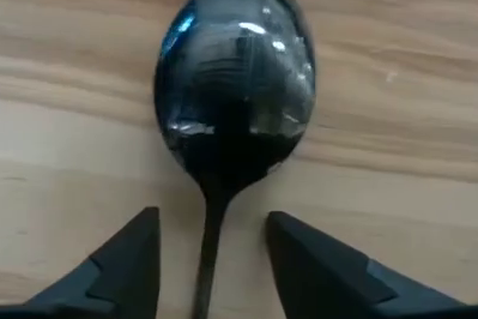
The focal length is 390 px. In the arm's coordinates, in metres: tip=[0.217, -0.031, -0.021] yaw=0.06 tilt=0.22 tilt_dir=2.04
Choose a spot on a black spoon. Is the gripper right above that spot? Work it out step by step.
Black spoon: pixel (235, 61)
Going straight down, the gripper lands at: (225, 223)
Error right in the image ≈ 0.001 m
Error up in the image ≈ 0.042 m
Image right, in the arm's axes = (cos(yaw), sin(yaw)) = (cos(0.06), sin(0.06)) = (0.998, 0.060)
Image up, in the arm's axes = (-sin(yaw), cos(yaw)) = (-0.060, 0.998)
Move = error right × image right + error up × image up = 0.001 × (0.998, 0.060) + 0.042 × (-0.060, 0.998) = (-0.002, 0.042) m
New position = tip + move = (0.217, -0.031) + (-0.002, 0.042) = (0.215, 0.011) m
Distance to move = √((-0.002)² + 0.042²) = 0.042 m
Lined up (within 0.02 m)? 0.042 ≥ 0.02, so no
